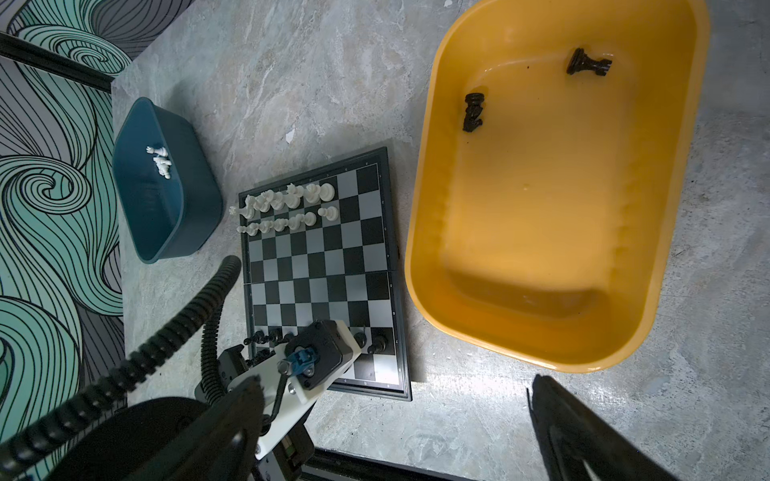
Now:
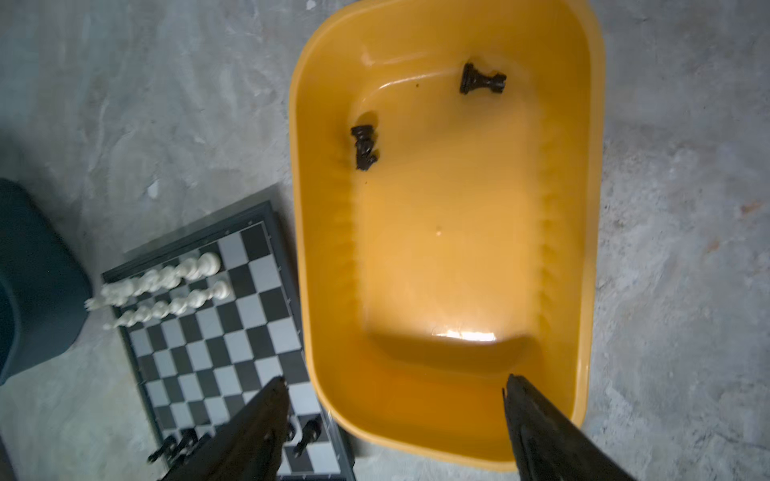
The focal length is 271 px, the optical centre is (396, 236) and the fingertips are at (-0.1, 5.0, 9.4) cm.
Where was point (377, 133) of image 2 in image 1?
[485, 103]
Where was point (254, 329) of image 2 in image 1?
[350, 249]
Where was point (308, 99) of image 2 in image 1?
[444, 67]
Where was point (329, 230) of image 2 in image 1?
[438, 171]
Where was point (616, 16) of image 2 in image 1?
[724, 18]
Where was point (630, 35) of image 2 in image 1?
[736, 34]
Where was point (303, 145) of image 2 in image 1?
[436, 95]
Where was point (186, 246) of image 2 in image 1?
[310, 178]
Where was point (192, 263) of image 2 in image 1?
[314, 189]
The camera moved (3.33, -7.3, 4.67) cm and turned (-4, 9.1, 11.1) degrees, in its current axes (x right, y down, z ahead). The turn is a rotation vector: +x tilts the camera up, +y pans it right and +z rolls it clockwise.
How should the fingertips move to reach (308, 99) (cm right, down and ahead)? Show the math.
Same point in image 1: (444, 67)
Lens distortion: small, but non-square pixels can throw off triangulation
Estimated depth ≈ 17.1 cm
Right of the camera ≈ -5.6 cm
Down from the camera ≈ -8.1 cm
Offset = (right, down, depth) - fingertips = (-5.6, -8.1, 17.1) - (-0.1, 5.0, 9.4) = (-5.5, -13.1, 7.7) cm
If I closed now, would that point be between the fingertips? no
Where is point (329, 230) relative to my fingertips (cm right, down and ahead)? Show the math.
Same point in image 1: (438, 171)
Lens distortion: small
Corrected for the turn = (438, 171) rotated by (4, -9.1, -11.1) degrees = (380, 148)
Parallax in y = 148 - 230 = -82 px
Pixels from centre = 148 - 236 = -88 px
Depth = (focal length · move down - pixels from centre · move ahead) / parallax = (271 · (-7.3) - (-88) · 4.67) / (-82) = (-1978.3 - (-410.96)) / (-82) = -1567.34 / (-82) = 19.1 cm
Right of the camera = (x - centre x) · depth / focal length = (329 - 396) · 19.1 / 271 = -4.7 cm
Down from the camera = (y - centre y) · depth / focal length = (230 - 236) · 19.1 / 271 = -0.4 cm
Offset = (right, down, depth) - fingertips = (-4.7, -0.4, 19.1) - (-0.1, 5.0, 9.4) = (-4.6, -5.4, 9.7) cm
If I closed now, would that point be between the fingertips? no
